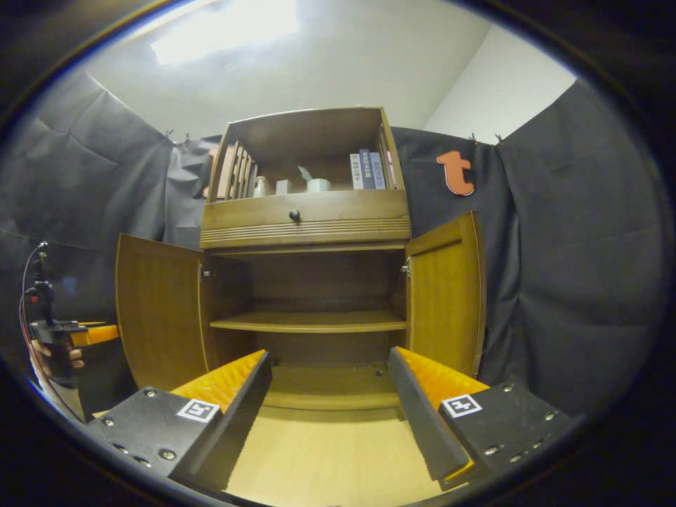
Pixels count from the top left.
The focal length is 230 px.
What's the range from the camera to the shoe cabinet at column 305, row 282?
804 millimeters.
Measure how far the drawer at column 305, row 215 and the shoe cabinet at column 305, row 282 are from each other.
367 millimeters.
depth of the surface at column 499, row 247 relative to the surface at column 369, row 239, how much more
300 millimeters.
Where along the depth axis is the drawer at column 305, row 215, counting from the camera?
512 millimeters.
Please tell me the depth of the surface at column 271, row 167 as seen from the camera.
891 millimeters.
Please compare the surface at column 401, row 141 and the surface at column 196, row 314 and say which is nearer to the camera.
The surface at column 196, row 314.
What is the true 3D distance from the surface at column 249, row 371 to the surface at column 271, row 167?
957 millimeters.
